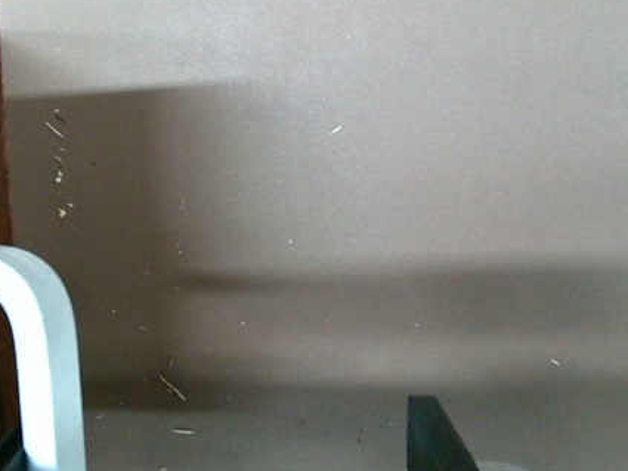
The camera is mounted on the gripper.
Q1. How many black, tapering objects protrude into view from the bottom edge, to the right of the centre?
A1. One object

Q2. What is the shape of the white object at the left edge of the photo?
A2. A curved arch

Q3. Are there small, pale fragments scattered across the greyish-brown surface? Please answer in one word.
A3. Yes

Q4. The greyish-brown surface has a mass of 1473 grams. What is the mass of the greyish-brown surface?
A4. The greyish-brown surface has a mass of 1473 grams.

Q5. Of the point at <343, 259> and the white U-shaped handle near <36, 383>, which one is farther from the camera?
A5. point at <343, 259>

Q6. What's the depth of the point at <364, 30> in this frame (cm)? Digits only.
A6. 25.4

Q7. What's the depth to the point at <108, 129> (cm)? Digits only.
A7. 27.4

